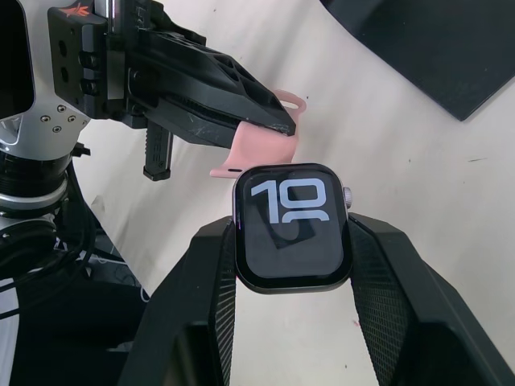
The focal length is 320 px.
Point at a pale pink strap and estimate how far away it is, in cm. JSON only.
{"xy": [258, 145], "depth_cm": 10.8}
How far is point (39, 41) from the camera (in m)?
0.127
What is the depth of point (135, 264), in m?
0.323
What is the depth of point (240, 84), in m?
0.104
